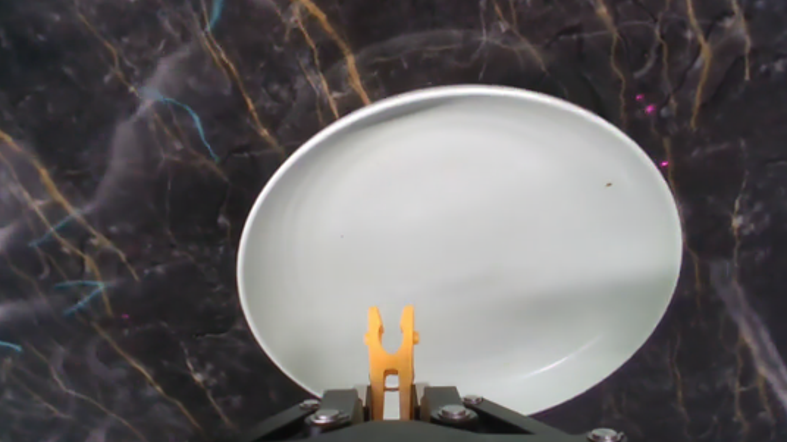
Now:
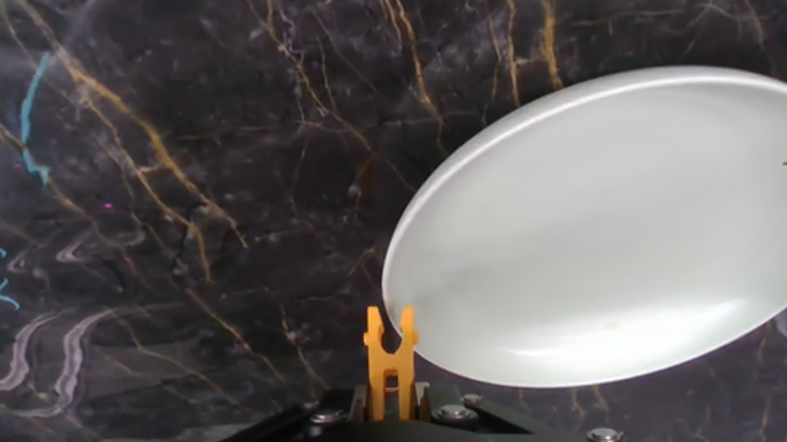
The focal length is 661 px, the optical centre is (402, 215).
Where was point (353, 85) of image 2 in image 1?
[198, 121]
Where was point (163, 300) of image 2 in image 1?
[75, 335]
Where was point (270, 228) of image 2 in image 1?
[156, 260]
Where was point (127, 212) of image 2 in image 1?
[31, 244]
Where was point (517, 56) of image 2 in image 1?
[332, 90]
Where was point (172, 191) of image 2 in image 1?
[65, 224]
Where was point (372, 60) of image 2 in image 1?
[208, 98]
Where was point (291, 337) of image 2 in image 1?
[198, 379]
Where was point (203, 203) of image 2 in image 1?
[92, 235]
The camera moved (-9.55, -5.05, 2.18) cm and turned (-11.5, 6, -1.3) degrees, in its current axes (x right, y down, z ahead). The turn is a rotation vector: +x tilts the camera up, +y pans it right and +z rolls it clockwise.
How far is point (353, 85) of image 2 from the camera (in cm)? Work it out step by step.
In image 1: (198, 121)
Lens distortion: small
With the camera's turn undone = (198, 121) rotated by (11.5, -6, 1.3) degrees = (110, -33)
Shift in x = 110 - 353 = -243 px
Pixels from centre = 110 - 402 = -292 px
Depth = (focal length · move right - pixels from centre · move ahead) / shift = (661 · (-9.55) - (-292) · 2.18) / (-243) = (-6312.55 - (-636.56)) / (-243) = -5675.99 / (-243) = 23.4 cm
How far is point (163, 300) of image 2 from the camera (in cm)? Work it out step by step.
In image 1: (75, 335)
Lens distortion: small
With the camera's turn undone = (75, 335) rotated by (11.5, -6, 1.3) degrees = (-12, 195)
Shift in x = -12 - 163 = -175 px
Pixels from centre = -12 - 402 = -414 px
Depth = (focal length · move right - pixels from centre · move ahead) / shift = (661 · (-9.55) - (-414) · 2.18) / (-175) = (-6312.55 - (-902.52)) / (-175) = -5410.03 / (-175) = 30.9 cm
